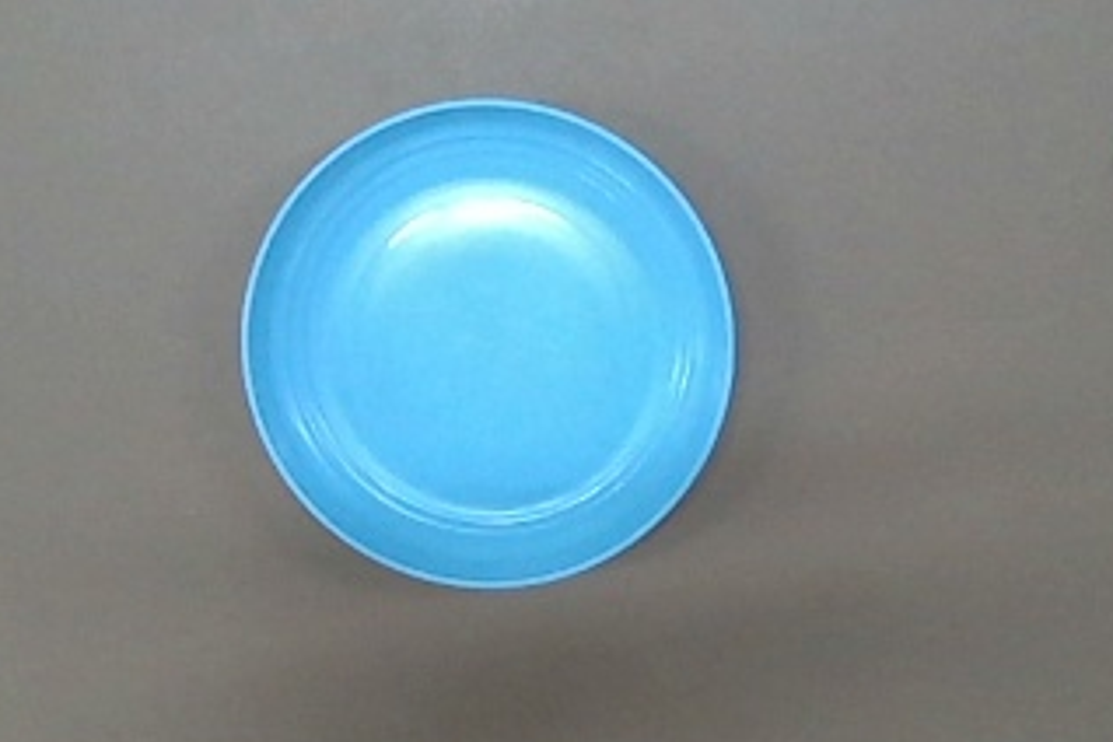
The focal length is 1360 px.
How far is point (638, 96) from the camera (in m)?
0.55
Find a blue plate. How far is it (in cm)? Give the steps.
Pixel: (488, 316)
Edge pixels: (243, 344), (733, 344)
Apparent size = 733 - 243 = 490 px
Physical size ≈ 19.6 cm
Depth = focal length × physical size / apparent size = 1360 × 19.6 / 490 = 54.4 cm
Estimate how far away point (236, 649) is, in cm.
58.4
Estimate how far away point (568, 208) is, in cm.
55.1
